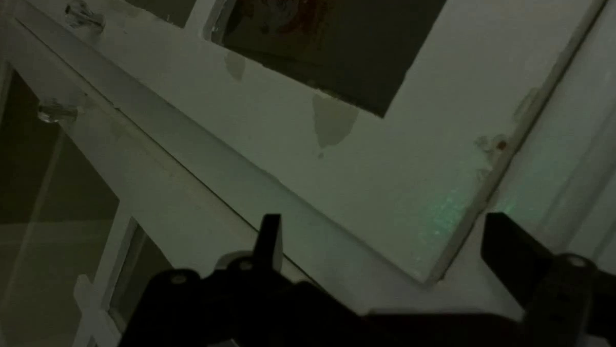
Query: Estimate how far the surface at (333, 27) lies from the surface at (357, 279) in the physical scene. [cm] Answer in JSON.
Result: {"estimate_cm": 30.5}
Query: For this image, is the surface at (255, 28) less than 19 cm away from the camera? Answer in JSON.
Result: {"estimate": false}
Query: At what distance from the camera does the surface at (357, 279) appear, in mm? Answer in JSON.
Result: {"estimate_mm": 217}
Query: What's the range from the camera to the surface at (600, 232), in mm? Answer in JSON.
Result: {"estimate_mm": 138}
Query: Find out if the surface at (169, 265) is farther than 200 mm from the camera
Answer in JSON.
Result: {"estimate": true}
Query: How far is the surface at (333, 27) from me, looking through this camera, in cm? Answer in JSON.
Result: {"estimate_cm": 42.3}
